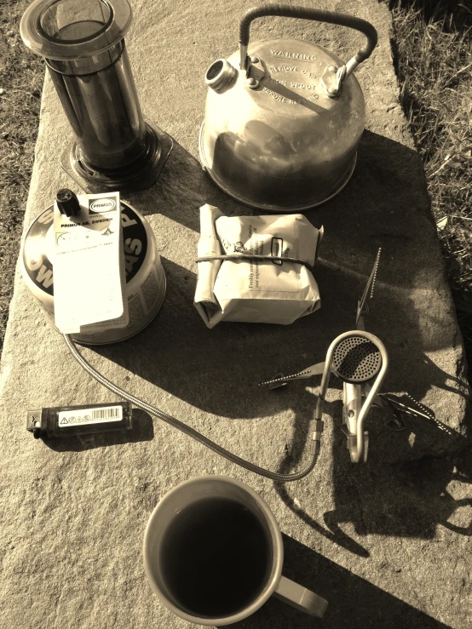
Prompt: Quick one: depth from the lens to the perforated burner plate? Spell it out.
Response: sixty-five centimetres

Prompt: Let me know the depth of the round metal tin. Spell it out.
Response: sixty-eight centimetres

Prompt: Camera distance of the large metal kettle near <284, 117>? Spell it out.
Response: seventy-three centimetres

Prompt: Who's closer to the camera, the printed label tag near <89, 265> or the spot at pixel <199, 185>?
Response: the printed label tag near <89, 265>

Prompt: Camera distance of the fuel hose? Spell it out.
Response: seventy centimetres

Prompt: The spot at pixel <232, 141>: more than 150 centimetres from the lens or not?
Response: no

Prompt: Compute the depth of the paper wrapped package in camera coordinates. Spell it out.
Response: seventy-one centimetres

